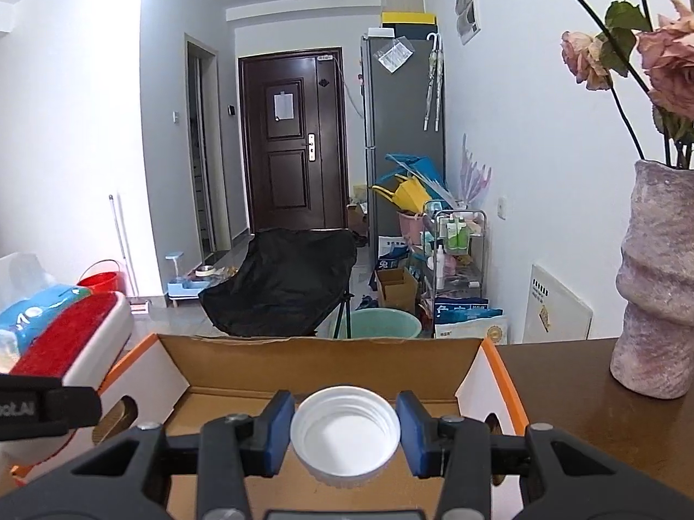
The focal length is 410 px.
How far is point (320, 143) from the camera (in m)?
4.358
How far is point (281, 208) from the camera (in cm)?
464.2
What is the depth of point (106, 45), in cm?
197.9
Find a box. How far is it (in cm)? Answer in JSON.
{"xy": [397, 285], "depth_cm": 216.6}
